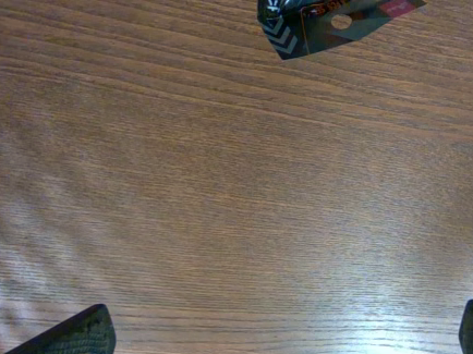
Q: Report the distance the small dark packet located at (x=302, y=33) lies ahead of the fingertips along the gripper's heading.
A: Roughly 117 mm.
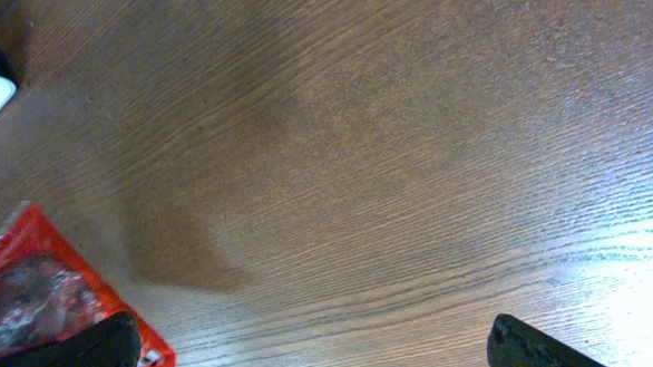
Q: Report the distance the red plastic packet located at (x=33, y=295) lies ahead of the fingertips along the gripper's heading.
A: Roughly 120 mm.
